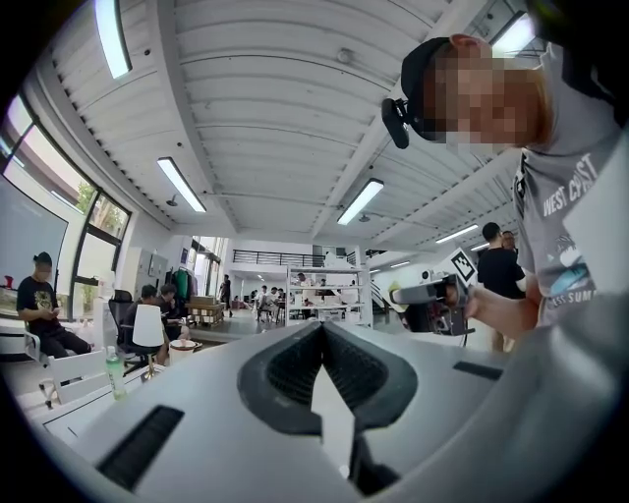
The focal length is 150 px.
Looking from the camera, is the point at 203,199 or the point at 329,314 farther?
the point at 329,314

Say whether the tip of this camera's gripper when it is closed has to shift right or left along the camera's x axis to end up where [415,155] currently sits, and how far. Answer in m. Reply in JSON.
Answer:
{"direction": "right", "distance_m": 1.288}

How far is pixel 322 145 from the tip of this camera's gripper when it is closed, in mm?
1922

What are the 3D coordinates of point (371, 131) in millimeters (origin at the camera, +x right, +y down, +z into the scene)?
(570, -1250, 1255)

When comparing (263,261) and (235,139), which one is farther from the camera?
(263,261)

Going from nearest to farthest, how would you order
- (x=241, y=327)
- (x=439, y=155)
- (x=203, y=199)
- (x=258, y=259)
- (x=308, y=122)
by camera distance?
(x=308, y=122)
(x=439, y=155)
(x=203, y=199)
(x=241, y=327)
(x=258, y=259)

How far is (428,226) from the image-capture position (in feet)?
10.881

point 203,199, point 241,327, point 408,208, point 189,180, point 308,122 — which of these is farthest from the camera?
point 241,327

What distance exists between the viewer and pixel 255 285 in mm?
5500

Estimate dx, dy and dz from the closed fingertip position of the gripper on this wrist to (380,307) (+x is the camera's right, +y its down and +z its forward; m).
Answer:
(2.764, 2.398, 5.770)

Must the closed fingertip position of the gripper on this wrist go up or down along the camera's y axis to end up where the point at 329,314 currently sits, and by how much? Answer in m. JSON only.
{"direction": "down", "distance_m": 1.328}

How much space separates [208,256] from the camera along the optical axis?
15.621ft

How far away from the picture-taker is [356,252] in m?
4.210

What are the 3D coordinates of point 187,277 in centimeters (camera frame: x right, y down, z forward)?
(-351.7, 74.4, 325.9)

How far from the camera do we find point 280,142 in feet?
4.838

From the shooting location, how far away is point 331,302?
3.336 meters

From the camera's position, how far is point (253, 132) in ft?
4.259

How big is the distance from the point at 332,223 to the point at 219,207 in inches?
95.26

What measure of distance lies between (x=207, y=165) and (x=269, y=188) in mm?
986

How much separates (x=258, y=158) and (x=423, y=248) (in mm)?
5365

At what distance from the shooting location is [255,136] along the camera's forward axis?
1347mm

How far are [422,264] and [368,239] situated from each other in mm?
2629

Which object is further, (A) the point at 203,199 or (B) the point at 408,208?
(B) the point at 408,208

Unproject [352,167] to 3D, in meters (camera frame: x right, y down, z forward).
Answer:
(0.449, -1.041, 1.695)

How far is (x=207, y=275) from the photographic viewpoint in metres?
4.665

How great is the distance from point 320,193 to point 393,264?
14.782 ft

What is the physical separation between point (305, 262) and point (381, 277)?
348.7 centimetres
